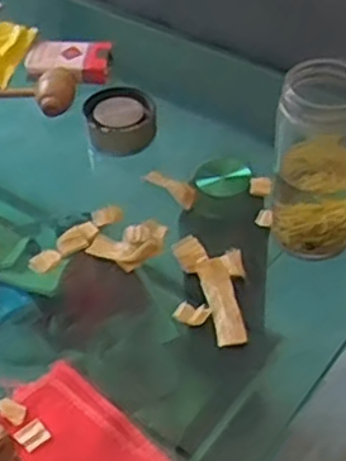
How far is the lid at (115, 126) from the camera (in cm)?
69.6
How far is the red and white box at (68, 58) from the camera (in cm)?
77.4
